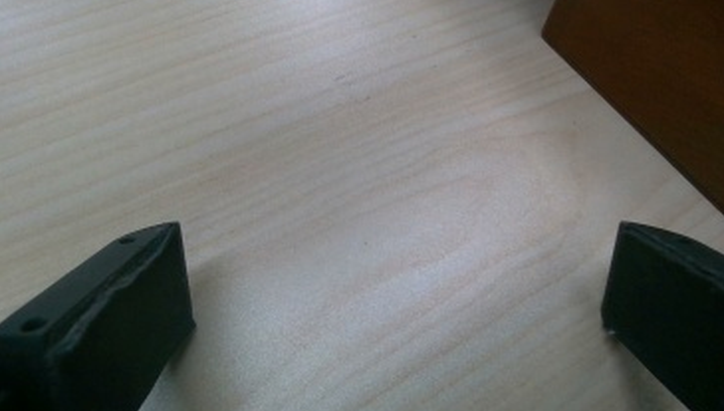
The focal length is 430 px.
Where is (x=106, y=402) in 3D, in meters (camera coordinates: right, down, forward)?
(-0.036, 0.028, 0.059)

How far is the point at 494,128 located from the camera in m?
0.123

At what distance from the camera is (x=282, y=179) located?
114 mm

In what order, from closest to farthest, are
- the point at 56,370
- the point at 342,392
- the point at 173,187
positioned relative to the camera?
1. the point at 56,370
2. the point at 342,392
3. the point at 173,187

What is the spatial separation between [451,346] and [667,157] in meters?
0.082

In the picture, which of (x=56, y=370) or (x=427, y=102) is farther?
(x=427, y=102)

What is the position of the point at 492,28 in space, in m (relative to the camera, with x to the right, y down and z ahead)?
(0.043, -0.058, 0.142)

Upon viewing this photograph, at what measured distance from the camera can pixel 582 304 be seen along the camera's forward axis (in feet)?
0.326

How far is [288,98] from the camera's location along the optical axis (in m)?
0.126

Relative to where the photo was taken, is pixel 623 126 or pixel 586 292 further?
pixel 623 126

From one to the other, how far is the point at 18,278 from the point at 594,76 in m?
0.163

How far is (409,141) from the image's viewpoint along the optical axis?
0.120 metres

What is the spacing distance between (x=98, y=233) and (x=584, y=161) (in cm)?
12.8

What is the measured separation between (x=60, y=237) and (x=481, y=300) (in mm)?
104

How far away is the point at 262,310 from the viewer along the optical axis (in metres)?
0.098

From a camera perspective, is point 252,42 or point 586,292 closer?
point 586,292

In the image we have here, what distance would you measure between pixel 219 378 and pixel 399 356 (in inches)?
1.54

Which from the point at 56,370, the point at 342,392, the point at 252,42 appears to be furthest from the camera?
the point at 252,42

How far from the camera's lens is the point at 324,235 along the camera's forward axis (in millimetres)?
106

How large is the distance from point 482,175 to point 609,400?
0.191ft

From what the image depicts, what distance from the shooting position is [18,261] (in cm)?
10.2

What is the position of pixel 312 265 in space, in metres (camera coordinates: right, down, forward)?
(-0.012, 0.014, 0.103)

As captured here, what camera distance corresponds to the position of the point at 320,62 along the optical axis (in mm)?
133
